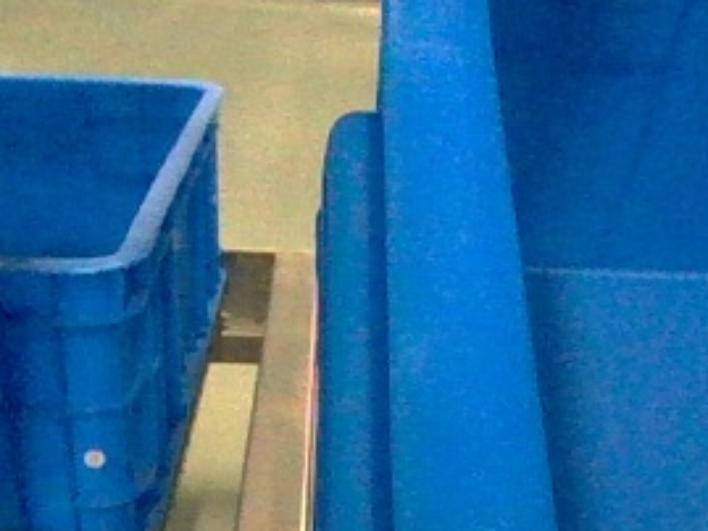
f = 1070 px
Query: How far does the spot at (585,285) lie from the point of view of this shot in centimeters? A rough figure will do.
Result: 33 centimeters
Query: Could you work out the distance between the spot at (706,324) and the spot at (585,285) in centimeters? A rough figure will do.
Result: 4 centimeters
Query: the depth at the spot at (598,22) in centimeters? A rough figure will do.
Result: 27 centimeters
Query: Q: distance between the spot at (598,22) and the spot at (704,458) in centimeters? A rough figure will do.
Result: 12 centimeters
